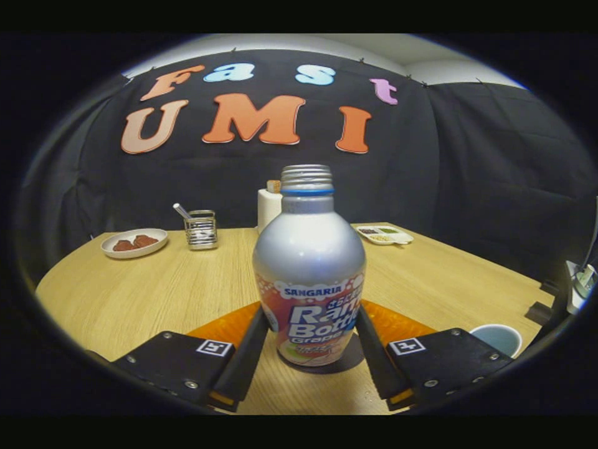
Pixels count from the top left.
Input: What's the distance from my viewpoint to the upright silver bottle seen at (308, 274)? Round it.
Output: 9 cm
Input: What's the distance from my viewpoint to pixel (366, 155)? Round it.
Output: 74 cm
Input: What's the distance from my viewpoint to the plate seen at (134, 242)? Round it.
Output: 40 cm
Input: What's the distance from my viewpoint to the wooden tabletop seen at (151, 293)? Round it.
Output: 24 cm
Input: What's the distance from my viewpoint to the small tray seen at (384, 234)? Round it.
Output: 58 cm
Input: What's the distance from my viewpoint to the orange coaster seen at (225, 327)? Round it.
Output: 9 cm
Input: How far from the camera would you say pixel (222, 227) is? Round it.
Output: 68 cm
